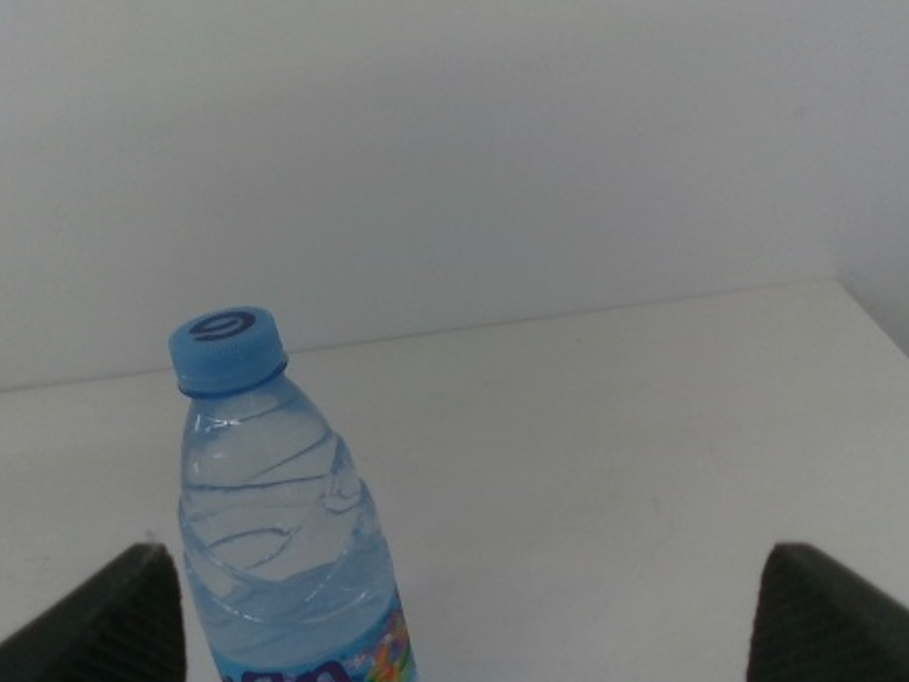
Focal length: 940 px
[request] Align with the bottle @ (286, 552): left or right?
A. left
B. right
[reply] A
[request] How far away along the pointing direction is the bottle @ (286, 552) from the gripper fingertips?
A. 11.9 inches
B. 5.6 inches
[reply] B
